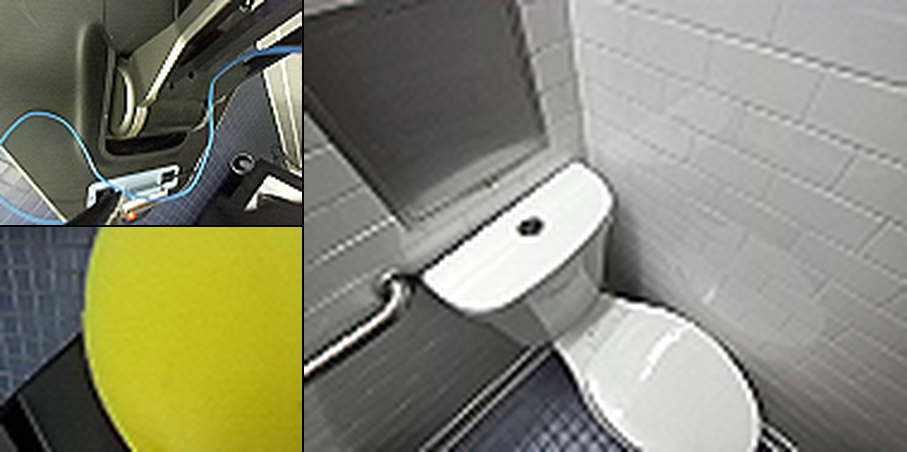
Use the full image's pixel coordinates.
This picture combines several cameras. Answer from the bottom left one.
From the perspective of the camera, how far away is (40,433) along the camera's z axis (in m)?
0.59

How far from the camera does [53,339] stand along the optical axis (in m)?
0.82

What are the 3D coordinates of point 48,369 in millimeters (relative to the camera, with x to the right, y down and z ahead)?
(-149, 44, 560)

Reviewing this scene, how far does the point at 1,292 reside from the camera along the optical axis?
0.83m

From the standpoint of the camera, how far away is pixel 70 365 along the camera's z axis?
53.4cm

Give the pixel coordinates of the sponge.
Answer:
[278,326]

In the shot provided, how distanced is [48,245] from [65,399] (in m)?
0.34

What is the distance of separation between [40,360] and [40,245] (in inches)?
10.22

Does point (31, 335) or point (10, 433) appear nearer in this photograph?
point (10, 433)

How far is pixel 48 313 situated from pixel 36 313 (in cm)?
3.3

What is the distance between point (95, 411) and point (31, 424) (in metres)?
0.13

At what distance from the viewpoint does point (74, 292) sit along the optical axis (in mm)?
760

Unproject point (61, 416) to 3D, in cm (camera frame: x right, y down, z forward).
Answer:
(-13.0, 11.3, 55.8)

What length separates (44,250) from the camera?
75.1 cm

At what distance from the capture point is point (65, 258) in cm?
74.0

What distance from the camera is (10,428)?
0.58 metres
